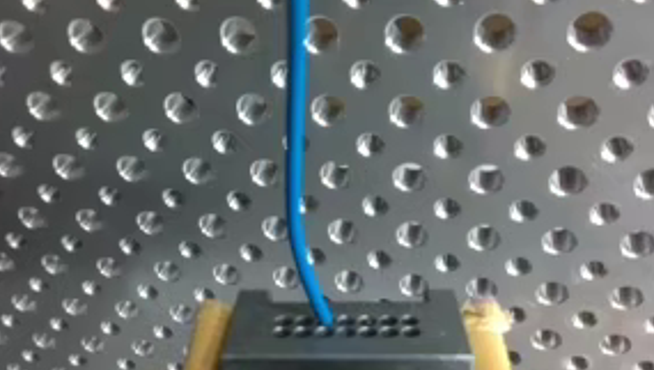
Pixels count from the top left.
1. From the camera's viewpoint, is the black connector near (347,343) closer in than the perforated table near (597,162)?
Yes
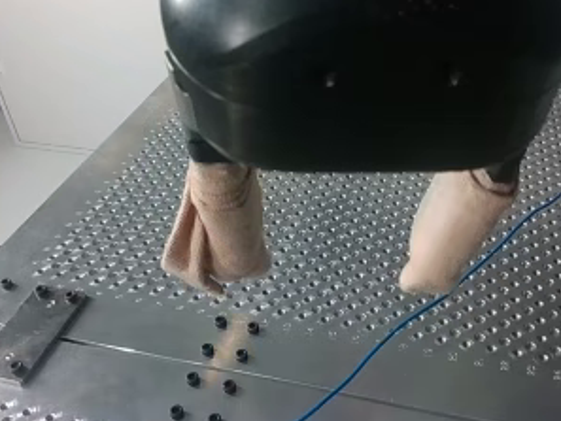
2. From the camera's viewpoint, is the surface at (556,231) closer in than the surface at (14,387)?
No
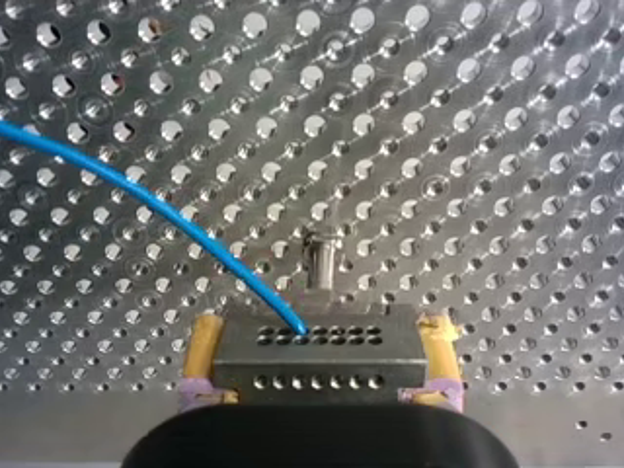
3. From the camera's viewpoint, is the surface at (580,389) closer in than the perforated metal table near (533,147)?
No
